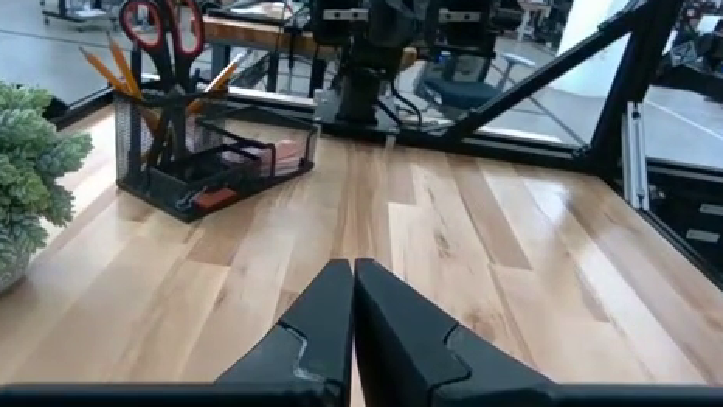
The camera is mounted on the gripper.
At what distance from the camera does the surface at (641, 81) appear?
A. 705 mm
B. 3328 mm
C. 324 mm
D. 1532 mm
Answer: A
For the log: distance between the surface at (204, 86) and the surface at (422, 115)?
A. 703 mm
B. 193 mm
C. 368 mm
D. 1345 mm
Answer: C
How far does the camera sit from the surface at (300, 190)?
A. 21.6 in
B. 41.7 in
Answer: A
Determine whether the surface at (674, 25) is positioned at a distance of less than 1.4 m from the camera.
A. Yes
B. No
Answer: A
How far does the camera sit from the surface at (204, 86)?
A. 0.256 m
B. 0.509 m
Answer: B
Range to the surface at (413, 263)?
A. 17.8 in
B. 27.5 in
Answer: A
